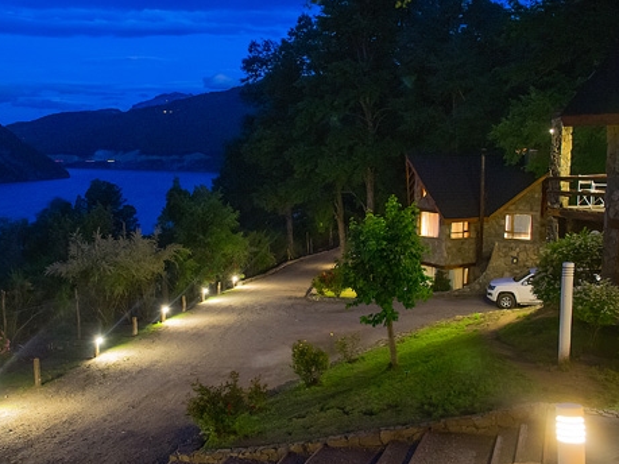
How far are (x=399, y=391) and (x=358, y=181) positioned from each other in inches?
1338

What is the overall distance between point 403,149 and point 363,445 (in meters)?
35.5

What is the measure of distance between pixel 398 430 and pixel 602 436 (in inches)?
124

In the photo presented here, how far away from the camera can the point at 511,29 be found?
27547 millimetres

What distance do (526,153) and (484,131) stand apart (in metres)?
6.24

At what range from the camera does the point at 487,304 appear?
89.5 ft

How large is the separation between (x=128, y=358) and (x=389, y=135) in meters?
30.7

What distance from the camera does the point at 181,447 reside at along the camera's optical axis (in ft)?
42.5

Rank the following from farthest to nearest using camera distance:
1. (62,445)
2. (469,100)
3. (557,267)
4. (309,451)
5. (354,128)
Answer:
(354,128)
(469,100)
(557,267)
(62,445)
(309,451)

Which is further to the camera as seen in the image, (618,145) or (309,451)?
(618,145)

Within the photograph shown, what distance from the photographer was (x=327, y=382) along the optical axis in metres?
15.9

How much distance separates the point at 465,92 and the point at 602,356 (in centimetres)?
3126

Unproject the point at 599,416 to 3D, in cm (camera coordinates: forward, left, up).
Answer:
(1108, -481, -306)

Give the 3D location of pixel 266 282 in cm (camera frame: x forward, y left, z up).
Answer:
(3862, 251, -294)

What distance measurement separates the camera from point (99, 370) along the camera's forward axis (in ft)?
64.2

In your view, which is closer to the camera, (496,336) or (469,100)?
(496,336)

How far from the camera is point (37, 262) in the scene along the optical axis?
48.3m

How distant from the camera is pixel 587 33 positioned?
81.1 feet

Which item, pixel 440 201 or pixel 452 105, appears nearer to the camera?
pixel 440 201

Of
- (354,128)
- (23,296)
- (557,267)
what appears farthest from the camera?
(354,128)

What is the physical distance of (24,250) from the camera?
51.3 m

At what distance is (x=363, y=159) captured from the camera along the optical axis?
4511 cm

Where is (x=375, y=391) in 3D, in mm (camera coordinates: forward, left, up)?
(13671, -1358, -3285)
